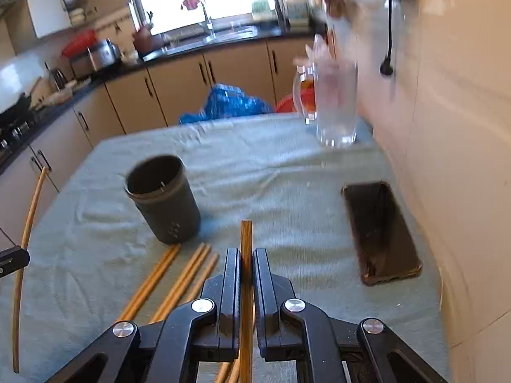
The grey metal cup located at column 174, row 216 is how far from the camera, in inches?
12.3 inches
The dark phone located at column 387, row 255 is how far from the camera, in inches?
10.2 inches
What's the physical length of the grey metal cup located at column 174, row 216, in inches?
4.8 inches
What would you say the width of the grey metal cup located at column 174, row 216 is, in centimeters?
7.1 centimeters
